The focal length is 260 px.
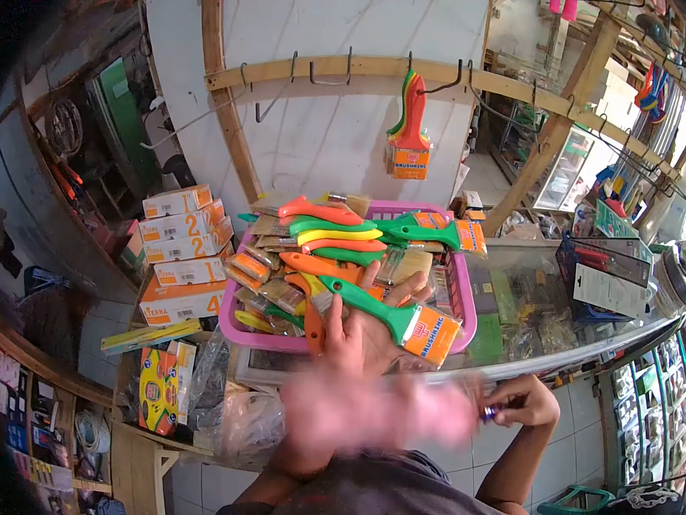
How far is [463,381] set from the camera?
0.280 metres

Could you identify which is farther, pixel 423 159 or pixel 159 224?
pixel 159 224

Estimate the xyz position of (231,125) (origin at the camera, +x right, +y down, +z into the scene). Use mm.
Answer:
(-245, -282, 484)

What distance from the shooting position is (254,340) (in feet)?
1.211

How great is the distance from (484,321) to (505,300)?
11.6 centimetres

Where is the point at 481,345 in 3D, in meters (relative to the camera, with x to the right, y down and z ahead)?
(0.377, 0.242, 0.624)

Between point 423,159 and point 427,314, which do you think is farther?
point 423,159

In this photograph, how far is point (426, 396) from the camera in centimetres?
24.2

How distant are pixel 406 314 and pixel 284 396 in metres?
0.177

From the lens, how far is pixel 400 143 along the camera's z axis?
1.304ft

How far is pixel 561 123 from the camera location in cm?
38.2

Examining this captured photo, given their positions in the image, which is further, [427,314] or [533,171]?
[533,171]

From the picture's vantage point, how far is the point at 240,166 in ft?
1.890

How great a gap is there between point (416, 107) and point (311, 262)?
28.8 cm

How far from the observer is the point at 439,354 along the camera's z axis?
0.303m

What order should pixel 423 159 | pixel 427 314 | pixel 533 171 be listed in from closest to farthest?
1. pixel 427 314
2. pixel 423 159
3. pixel 533 171

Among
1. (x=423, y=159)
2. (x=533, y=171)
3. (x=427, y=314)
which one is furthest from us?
(x=533, y=171)

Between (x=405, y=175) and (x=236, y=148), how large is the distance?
380 millimetres

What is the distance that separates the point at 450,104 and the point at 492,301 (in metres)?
0.556

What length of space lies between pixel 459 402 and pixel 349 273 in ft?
0.788

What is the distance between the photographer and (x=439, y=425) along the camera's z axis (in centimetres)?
22.8

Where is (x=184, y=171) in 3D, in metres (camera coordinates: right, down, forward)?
(-0.480, -0.256, 0.657)

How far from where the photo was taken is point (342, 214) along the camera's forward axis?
396 millimetres
